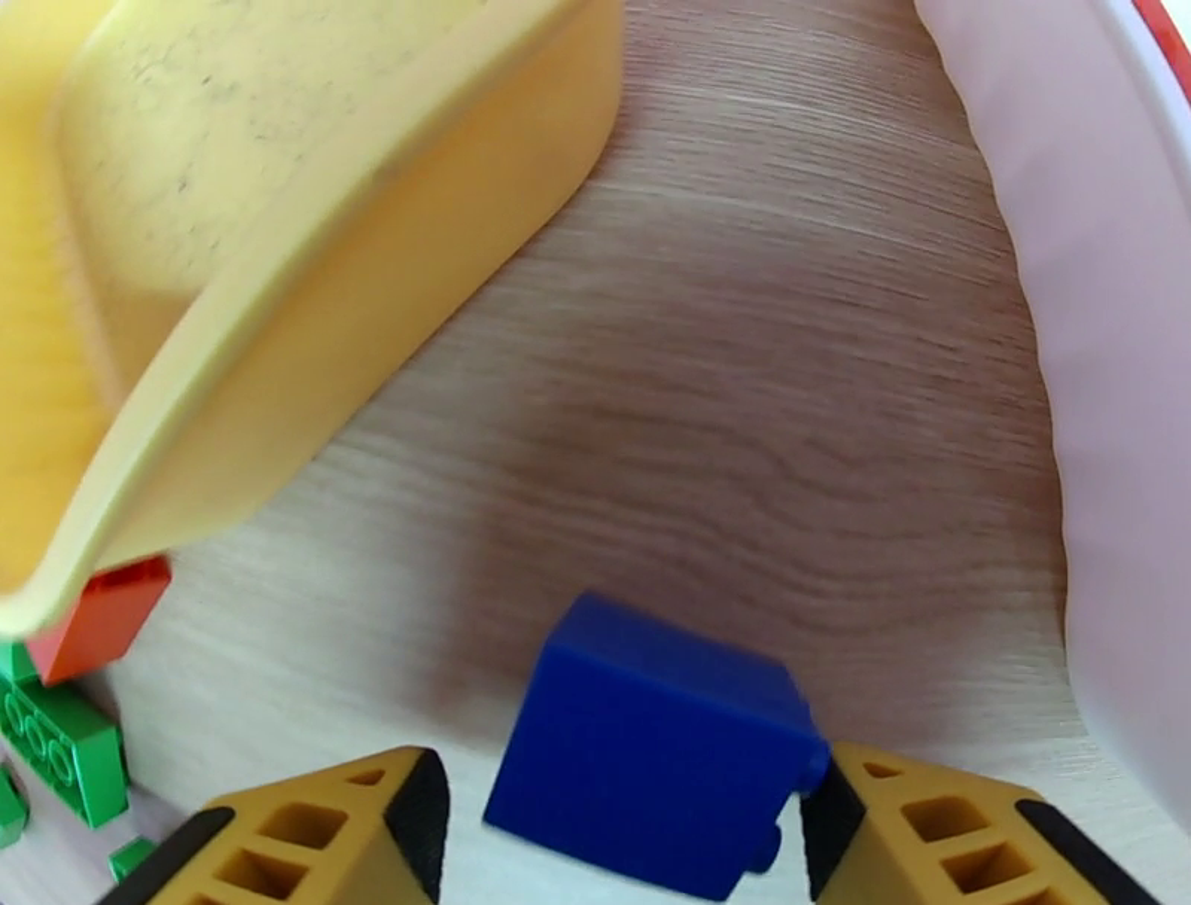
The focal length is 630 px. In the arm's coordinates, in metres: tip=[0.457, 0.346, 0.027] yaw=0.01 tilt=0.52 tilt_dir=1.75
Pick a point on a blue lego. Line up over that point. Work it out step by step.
Blue lego: pixel (657, 743)
Going straight down, the gripper lands at: (629, 781)
Error right in the image ≈ 0.004 m
Error up in the image ≈ 0.014 m
Image right, in the arm's axes = (cos(yaw), sin(yaw)) = (cos(0.01), sin(0.01)) = (1.000, 0.010)
Image up, in the arm's axes = (-sin(yaw), cos(yaw)) = (-0.010, 1.000)
Move = error right * image right + error up * image up = 0.004 * (1.000, 0.010) + 0.014 * (-0.010, 1.000) = (0.004, 0.014) m
Goal = tip + move = (0.457, 0.346) + (0.004, 0.014) = (0.461, 0.360) m
Length of the move = sqrt(0.004^2 + 0.014^2) = 0.015 m
Lined up already (within 0.02 m)? 0.015 < 0.02, so yes
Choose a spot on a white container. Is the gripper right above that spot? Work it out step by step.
White container: pixel (1102, 372)
Going straight down, the gripper lands at: (629, 781)
Error right in the image ≈ 0.072 m
Error up in the image ≈ 0.062 m
Image right, in the arm's axes = (cos(yaw), sin(yaw)) = (cos(0.01), sin(0.01)) = (1.000, 0.010)
Image up, in the arm's axes = (-sin(yaw), cos(yaw)) = (-0.010, 1.000)
Move = error right * image right + error up * image up = 0.072 * (1.000, 0.010) + 0.062 * (-0.010, 1.000) = (0.071, 0.063) m
Goal = tip + move = (0.457, 0.346) + (0.071, 0.063) = (0.528, 0.409) m
Length of the move = sqrt(0.071^2 + 0.063^2) = 0.095 m
Lined up (within 0.02 m)? 0.095 >= 0.02, so no
